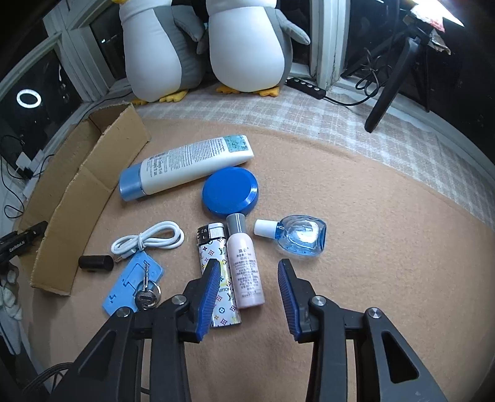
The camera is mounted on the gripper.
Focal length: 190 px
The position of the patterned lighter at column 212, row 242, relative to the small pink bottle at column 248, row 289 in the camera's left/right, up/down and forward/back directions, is 1 inch to the left, 1 inch up and 1 inch forward.
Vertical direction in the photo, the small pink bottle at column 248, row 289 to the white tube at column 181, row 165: up.
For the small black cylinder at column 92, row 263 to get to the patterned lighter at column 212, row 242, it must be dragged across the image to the right.
